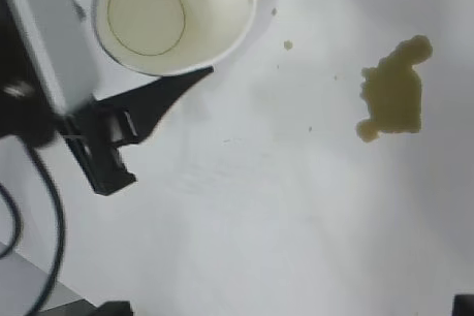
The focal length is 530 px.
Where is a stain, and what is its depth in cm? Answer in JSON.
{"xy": [395, 88], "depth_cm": 34.0}
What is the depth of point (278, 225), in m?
0.42
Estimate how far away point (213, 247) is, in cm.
46.4
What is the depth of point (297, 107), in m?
0.39
